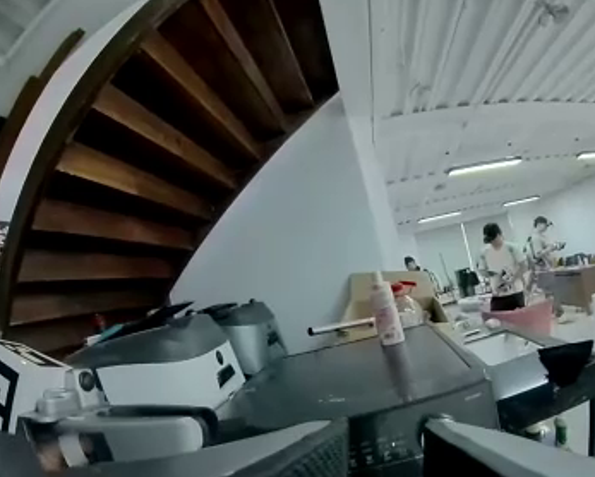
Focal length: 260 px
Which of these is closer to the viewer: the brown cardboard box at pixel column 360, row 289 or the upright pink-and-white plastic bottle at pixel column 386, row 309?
upright pink-and-white plastic bottle
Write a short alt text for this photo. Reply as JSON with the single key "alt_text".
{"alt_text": "Wide-angle view of a cluttered indoor workspace with appliances in front, a curved staircase overhead and people in the background"}
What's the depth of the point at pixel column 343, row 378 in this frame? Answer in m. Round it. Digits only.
0.5
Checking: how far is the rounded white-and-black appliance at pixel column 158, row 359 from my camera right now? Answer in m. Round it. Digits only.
0.7
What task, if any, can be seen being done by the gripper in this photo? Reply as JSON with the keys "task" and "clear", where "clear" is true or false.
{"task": "no specific task can be made out", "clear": false}
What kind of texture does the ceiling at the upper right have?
Ridged, with parallel lines
